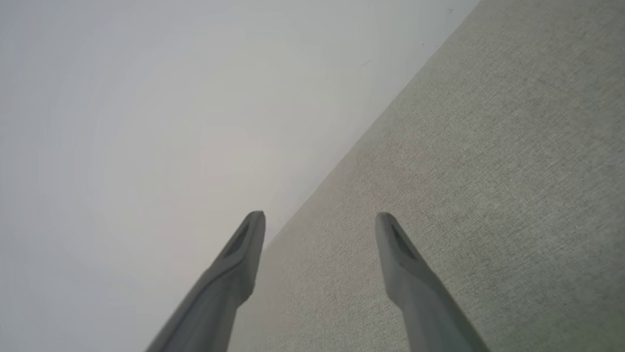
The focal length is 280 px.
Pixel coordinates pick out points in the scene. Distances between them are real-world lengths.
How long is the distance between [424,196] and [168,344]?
197 mm

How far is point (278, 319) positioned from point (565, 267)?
0.981ft

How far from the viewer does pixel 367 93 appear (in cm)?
53.8

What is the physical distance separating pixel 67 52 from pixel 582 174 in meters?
0.74

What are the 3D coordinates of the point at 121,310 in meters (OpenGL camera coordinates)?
(-0.671, -0.475, -0.993)

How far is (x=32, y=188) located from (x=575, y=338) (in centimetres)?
97.8

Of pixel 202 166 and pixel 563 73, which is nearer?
pixel 563 73

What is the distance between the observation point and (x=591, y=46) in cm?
15.6

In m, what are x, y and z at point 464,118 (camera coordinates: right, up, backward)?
(0.121, 0.046, -0.220)

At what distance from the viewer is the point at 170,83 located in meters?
0.54

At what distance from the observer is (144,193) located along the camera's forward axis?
26.98 inches

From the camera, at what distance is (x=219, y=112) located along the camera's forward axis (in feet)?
1.85

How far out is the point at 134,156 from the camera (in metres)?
0.63

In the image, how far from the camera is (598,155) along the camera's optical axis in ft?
0.43

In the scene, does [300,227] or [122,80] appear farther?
[122,80]

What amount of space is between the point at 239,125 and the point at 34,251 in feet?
2.36

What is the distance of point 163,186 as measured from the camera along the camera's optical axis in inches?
26.43

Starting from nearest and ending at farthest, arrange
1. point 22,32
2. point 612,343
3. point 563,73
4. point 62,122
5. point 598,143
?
point 612,343, point 598,143, point 563,73, point 22,32, point 62,122

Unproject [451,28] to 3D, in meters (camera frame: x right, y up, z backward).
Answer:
(0.235, 0.249, -0.464)

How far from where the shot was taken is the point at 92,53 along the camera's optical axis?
511 mm

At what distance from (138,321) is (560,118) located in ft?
4.30

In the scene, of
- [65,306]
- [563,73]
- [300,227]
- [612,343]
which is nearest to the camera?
[612,343]

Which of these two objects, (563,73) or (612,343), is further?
(563,73)
